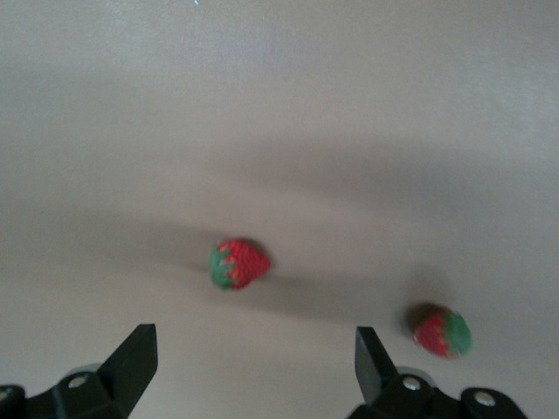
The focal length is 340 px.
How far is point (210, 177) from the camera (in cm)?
21.1
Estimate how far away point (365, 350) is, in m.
0.13
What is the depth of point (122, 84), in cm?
19.4
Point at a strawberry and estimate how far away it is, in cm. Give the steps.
Location: (238, 264)
Edge pixels: (210, 272), (263, 254)
Span in pixels = sqrt((263 - 210)^2 + (272 - 254)^2) = 56 px
Real span: about 3.5 cm
Distance from the camera = focal length * real span / span in pixels = 340 * 3.5 / 56 = 21.2 cm
